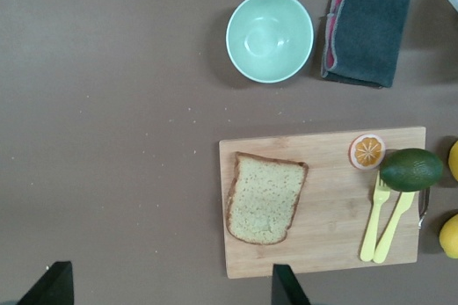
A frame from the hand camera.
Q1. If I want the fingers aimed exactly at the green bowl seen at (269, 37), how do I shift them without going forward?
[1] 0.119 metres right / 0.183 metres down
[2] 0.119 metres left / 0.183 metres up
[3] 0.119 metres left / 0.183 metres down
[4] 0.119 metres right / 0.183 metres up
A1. 4

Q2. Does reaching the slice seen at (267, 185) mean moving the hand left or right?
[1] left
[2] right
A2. 2

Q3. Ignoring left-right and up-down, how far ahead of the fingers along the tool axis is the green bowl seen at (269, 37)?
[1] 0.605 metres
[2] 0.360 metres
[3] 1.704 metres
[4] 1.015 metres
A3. 2

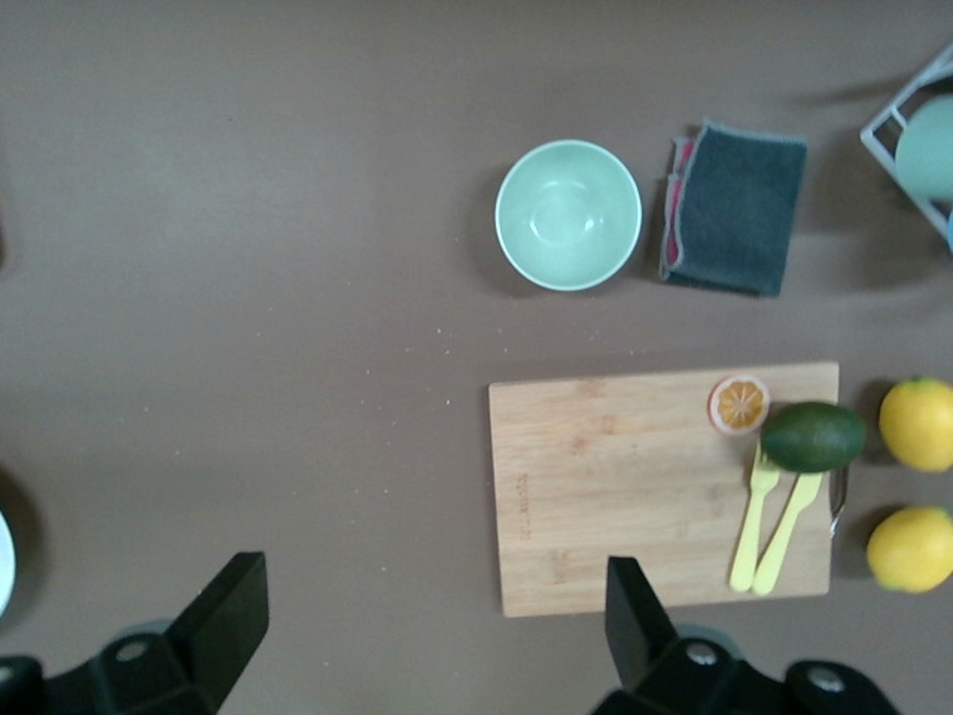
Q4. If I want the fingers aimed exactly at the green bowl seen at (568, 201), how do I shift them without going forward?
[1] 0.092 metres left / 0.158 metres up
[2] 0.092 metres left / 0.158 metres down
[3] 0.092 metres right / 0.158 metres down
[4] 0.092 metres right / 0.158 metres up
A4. 4

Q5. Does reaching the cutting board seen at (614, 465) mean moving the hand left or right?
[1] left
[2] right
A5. 2

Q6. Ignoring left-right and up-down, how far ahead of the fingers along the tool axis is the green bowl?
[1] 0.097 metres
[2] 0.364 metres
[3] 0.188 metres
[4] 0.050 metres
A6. 2

